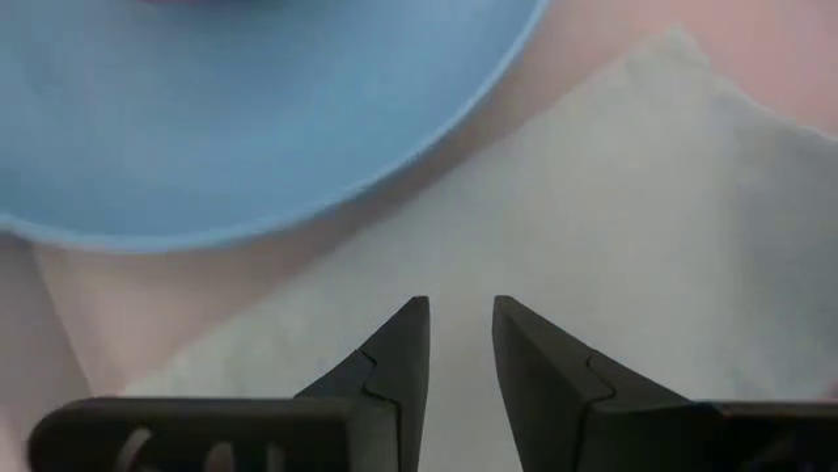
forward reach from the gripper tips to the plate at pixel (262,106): 69 mm
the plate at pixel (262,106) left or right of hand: Left
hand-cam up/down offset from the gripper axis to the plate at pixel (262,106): Up 46 mm
